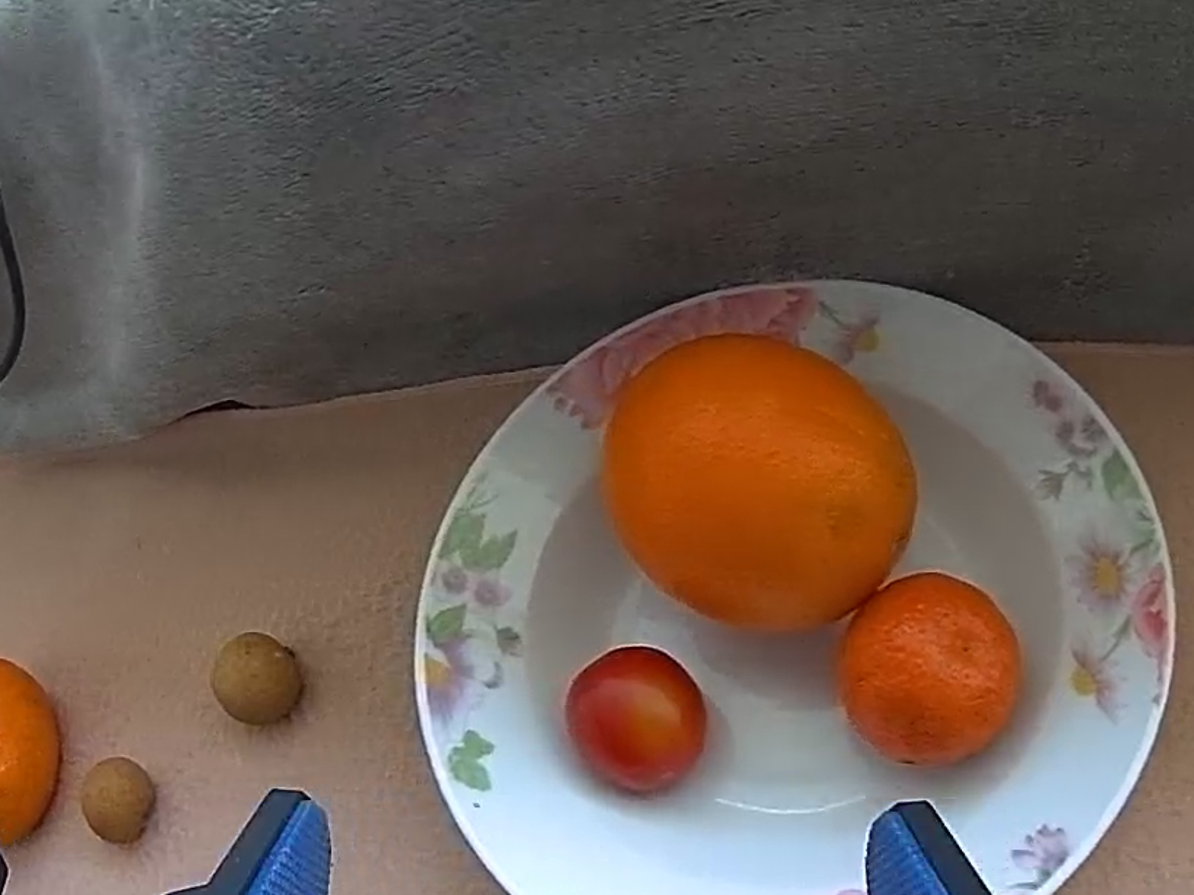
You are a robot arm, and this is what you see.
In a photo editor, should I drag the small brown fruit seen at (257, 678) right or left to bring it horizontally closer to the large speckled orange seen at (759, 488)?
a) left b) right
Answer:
b) right
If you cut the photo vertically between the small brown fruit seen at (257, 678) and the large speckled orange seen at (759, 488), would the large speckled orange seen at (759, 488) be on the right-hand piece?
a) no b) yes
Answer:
b) yes
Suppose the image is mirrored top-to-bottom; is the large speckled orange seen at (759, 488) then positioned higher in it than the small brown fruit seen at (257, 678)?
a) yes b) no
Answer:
b) no
